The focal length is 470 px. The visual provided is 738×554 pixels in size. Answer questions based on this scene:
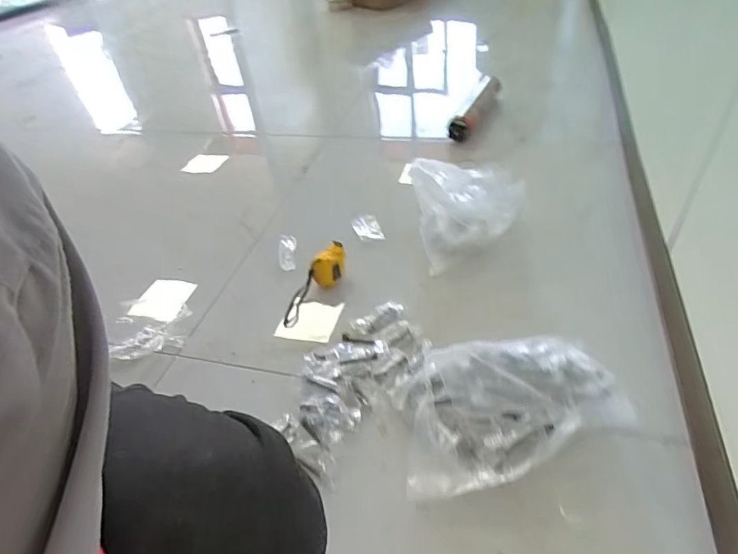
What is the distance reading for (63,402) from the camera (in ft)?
0.586

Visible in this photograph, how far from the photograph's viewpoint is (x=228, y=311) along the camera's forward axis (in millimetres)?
920

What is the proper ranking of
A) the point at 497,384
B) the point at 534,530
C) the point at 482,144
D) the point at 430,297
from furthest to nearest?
1. the point at 482,144
2. the point at 430,297
3. the point at 497,384
4. the point at 534,530

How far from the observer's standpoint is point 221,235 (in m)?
1.058

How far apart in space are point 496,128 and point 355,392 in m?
0.855

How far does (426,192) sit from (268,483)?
0.793m

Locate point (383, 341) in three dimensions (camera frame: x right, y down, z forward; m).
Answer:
(0.024, 0.104, 0.761)

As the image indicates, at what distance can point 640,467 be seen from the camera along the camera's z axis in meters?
0.550

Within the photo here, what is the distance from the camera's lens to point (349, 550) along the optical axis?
531 mm

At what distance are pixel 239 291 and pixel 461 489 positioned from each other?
1.956 ft

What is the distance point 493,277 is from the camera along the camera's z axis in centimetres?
87.0

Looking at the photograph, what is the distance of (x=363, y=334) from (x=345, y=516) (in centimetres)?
30.4

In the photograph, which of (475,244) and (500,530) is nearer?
(500,530)

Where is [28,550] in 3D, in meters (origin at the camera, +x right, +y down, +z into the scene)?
(-0.124, 0.100, 0.171)

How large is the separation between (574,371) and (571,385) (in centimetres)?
1.9

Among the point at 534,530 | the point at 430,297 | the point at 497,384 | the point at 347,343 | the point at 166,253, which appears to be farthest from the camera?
the point at 166,253

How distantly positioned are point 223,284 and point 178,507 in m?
0.786

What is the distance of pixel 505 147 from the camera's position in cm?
128.0

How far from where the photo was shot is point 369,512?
1.833 feet

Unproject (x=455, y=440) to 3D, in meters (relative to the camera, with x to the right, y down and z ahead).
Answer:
(0.112, 0.210, 0.603)

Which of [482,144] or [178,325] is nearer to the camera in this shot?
[178,325]

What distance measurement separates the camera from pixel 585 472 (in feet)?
1.810
